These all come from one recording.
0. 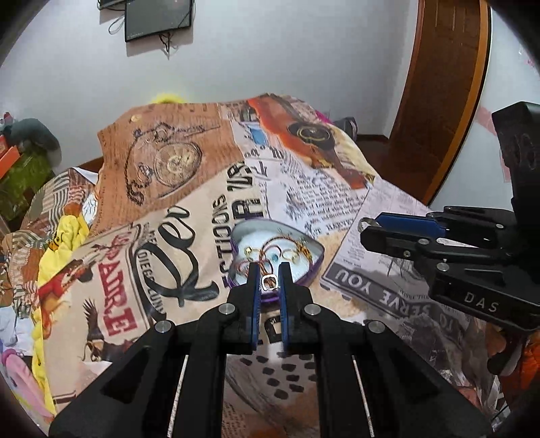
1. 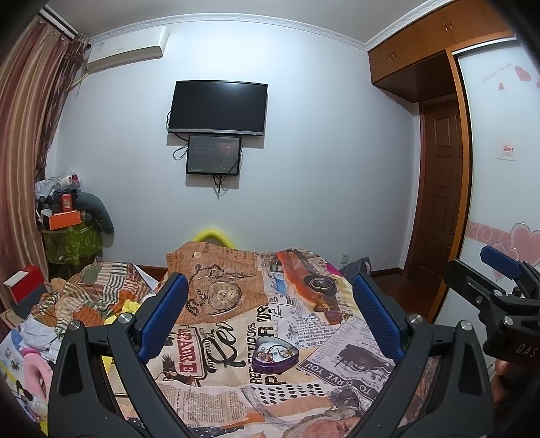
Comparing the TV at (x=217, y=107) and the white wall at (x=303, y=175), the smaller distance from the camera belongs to the TV.
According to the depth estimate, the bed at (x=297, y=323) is 0.506 m from the camera.
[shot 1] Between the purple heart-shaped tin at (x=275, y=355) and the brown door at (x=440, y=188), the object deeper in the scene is the brown door.
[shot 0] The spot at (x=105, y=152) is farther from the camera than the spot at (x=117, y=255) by 0.224 m.
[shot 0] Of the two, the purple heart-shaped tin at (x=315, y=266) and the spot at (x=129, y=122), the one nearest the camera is the purple heart-shaped tin at (x=315, y=266).
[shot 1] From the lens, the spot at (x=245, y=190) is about 1.586 m away.
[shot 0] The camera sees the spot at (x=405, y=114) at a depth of 1.527 m.
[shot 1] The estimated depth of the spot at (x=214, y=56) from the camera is 1.300 m.
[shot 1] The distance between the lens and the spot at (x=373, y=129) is 1.696 m.
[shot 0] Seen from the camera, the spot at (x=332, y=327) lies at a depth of 0.067 m.
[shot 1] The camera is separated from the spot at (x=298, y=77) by 1.474 m.
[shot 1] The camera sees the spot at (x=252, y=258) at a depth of 1.019 m.
